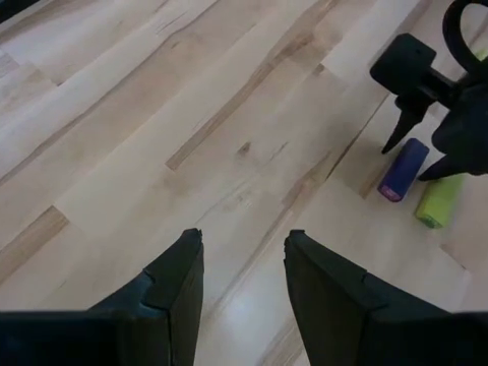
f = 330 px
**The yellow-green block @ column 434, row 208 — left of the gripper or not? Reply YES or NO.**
NO

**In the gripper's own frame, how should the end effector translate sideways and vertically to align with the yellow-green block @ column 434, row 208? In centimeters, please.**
21.3 centimeters right; 8.0 centimeters down

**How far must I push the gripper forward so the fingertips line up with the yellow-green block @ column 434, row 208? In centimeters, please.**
about 21.0 centimeters

